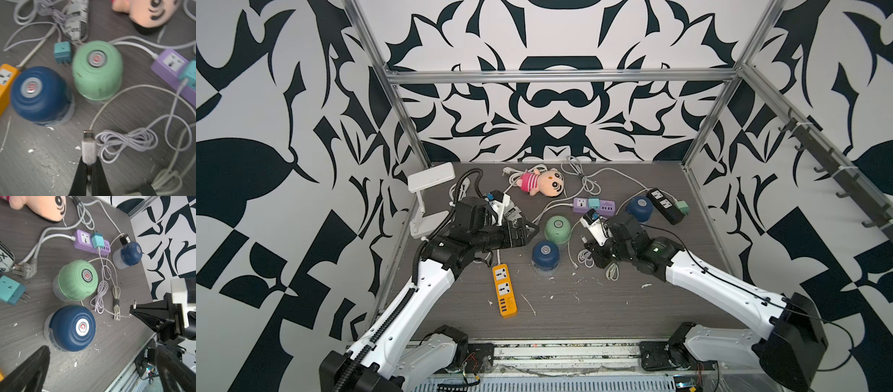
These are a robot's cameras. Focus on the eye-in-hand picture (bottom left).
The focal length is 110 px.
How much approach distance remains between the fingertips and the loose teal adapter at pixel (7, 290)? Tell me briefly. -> Looks like 127 millimetres.
